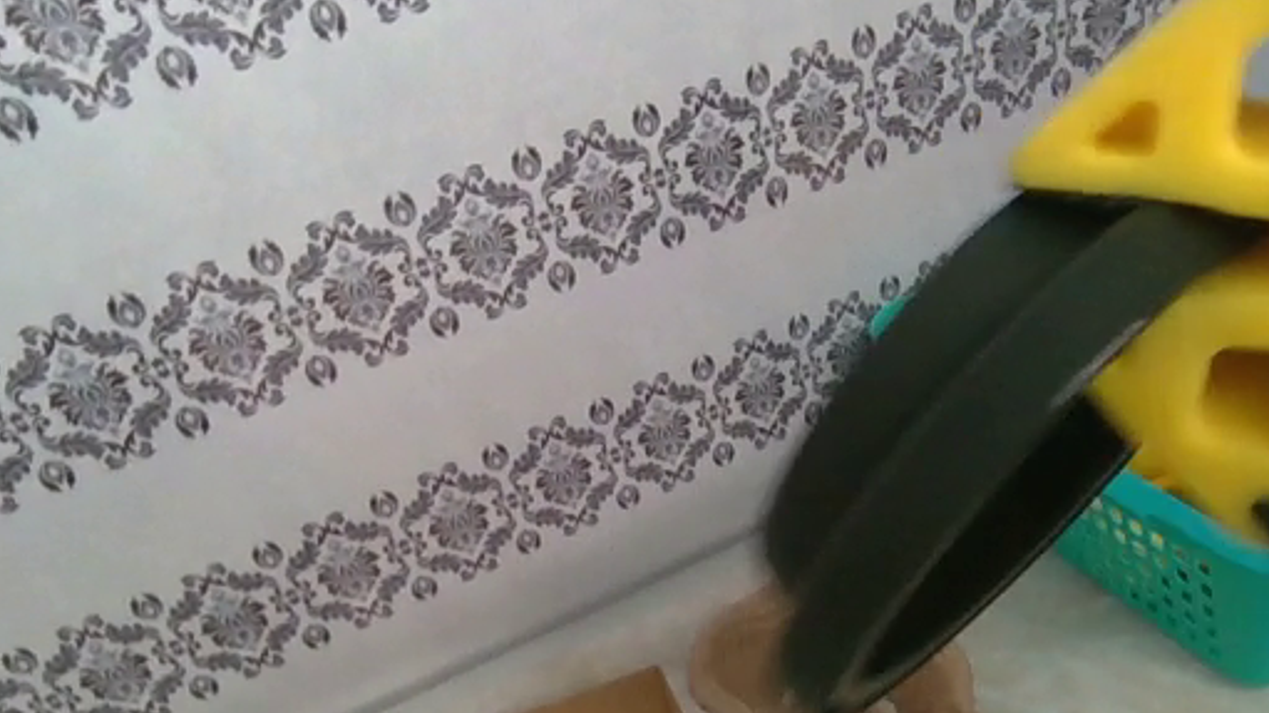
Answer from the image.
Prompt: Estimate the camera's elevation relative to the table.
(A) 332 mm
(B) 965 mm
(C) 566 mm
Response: A

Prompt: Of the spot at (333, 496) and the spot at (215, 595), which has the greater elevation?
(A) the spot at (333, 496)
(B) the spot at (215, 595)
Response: A

